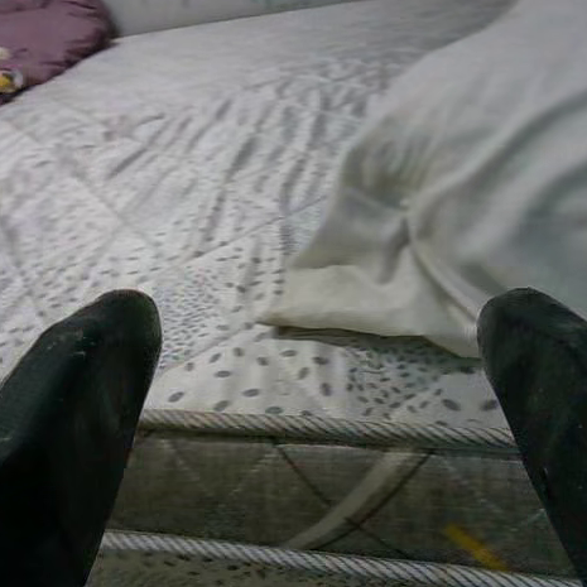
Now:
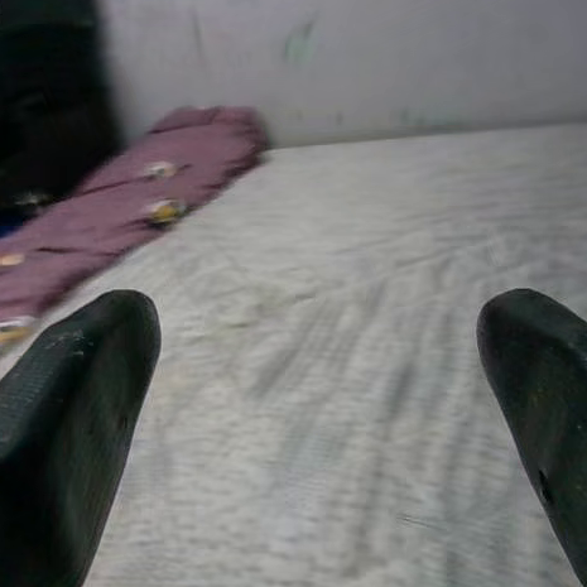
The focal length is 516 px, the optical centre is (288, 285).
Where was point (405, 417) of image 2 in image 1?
[244, 172]
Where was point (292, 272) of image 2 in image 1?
[139, 108]
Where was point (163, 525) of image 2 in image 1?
[6, 274]
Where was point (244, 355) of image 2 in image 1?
[89, 163]
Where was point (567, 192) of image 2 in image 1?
[396, 33]
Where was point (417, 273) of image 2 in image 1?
[259, 93]
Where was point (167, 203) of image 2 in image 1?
[0, 74]
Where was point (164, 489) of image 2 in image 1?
[7, 253]
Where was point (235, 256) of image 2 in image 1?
[80, 107]
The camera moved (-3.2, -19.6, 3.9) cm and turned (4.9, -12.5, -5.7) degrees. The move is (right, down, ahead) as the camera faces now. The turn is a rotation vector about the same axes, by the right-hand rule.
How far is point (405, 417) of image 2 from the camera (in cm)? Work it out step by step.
In image 1: (244, 172)
Lens distortion: small
With the camera's turn undone = (244, 172) rotated by (-4.9, 12.5, 5.7) degrees = (366, 219)
Shift in y = 219 - 417 = -198 px
Pixels from centre = 219 - 285 = -66 px
Depth = (focal length · move down - pixels from centre · move ahead) / shift = (516 · (-19.6) - (-66) · 3.9) / (-198) = (-10113.6 - (-257.4)) / (-198) = -9856.2 / (-198) = 49.8 cm
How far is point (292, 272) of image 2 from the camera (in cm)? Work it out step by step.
In image 1: (139, 108)
Lens distortion: small
With the camera's turn undone = (139, 108) rotated by (-4.9, 12.5, 5.7) degrees = (272, 154)
Shift in y = 154 - 272 = -118 px
Pixels from centre = 154 - 285 = -131 px
Depth = (focal length · move down - pixels from centre · move ahead) / shift = (516 · (-19.6) - (-131) · 3.9) / (-118) = (-10113.6 - (-510.9)) / (-118) = -9602.7 / (-118) = 81.4 cm
